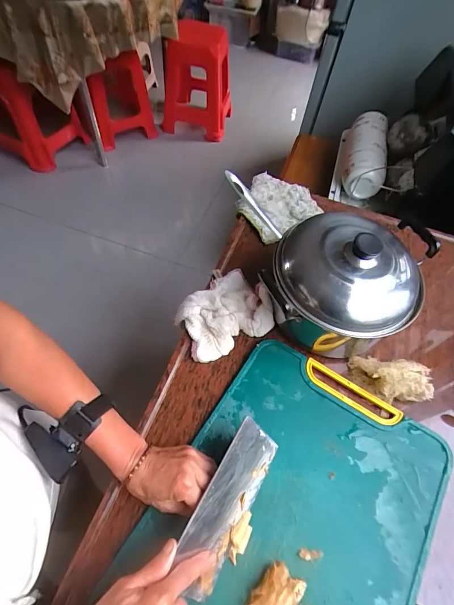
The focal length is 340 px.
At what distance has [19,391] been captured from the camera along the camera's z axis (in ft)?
1.182

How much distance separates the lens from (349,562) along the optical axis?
394mm

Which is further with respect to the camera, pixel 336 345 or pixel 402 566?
pixel 336 345

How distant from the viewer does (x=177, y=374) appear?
500mm

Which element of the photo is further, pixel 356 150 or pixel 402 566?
pixel 356 150

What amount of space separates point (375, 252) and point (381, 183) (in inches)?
27.48

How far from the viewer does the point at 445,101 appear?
1.078 meters

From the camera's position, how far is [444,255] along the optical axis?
65.4 centimetres

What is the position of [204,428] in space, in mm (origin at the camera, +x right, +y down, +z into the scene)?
(-31, 168, 458)

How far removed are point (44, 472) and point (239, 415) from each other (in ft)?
0.785

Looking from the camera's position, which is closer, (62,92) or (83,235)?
(62,92)

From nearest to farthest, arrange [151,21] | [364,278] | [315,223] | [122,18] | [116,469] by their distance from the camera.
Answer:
[116,469] → [364,278] → [315,223] → [122,18] → [151,21]

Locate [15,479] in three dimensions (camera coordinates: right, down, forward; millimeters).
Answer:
(-211, 177, 341)

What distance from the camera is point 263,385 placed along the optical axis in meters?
0.493

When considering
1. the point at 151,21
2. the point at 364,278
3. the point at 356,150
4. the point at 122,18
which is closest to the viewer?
the point at 364,278

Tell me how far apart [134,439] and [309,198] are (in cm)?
54.7

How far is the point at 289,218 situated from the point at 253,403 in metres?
0.378

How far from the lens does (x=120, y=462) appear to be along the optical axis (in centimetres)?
38.6

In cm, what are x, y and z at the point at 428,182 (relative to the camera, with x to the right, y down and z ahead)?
(53.6, -32.0, 91.0)

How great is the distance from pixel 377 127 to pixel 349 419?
40.39 inches

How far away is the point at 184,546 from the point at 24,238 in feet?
6.492

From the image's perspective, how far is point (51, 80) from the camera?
4.931ft

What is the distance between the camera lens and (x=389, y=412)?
0.484m
